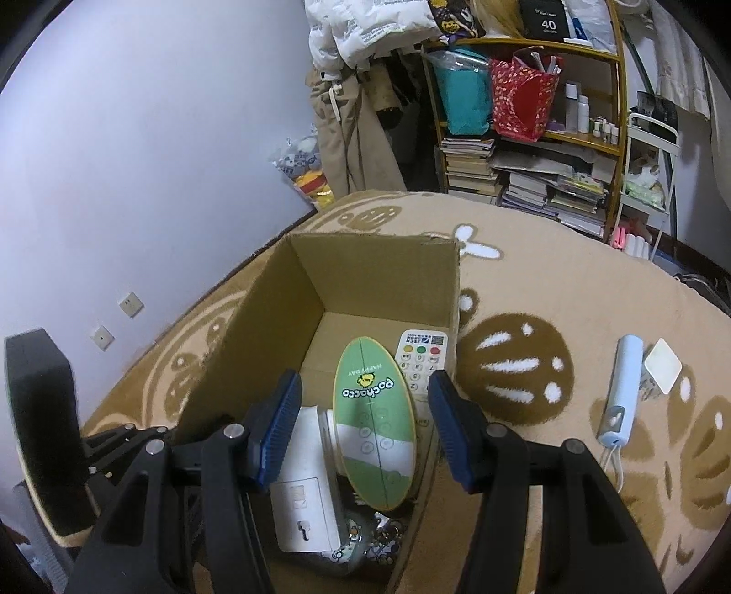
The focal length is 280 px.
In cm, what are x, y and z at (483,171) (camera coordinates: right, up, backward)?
(42.9, 47.4, -86.7)

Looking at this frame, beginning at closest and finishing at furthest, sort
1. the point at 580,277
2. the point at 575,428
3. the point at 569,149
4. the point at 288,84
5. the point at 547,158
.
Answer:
the point at 575,428 → the point at 580,277 → the point at 569,149 → the point at 547,158 → the point at 288,84

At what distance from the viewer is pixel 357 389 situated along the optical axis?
0.200 metres

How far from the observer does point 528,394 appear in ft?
0.650

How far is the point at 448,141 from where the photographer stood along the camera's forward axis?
854 mm

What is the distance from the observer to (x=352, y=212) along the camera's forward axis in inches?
19.65

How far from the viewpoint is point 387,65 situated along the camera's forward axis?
2.521ft

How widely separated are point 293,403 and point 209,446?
0.042 m

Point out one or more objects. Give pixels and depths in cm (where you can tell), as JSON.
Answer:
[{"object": "box", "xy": [293, 293], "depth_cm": 24.2}, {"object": "white square adapter", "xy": [663, 366]}, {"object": "board", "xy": [375, 421], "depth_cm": 17.7}]

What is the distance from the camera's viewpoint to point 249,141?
37.12 inches

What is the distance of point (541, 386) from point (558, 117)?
36.80 inches

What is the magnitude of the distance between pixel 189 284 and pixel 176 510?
3.895 feet

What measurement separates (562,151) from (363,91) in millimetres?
723

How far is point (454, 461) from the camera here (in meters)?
0.076

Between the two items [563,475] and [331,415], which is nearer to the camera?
[563,475]

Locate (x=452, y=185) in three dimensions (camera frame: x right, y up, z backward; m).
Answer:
(0.348, 0.461, -0.998)

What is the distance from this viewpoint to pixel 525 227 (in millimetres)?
344

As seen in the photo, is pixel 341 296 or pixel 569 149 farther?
pixel 569 149
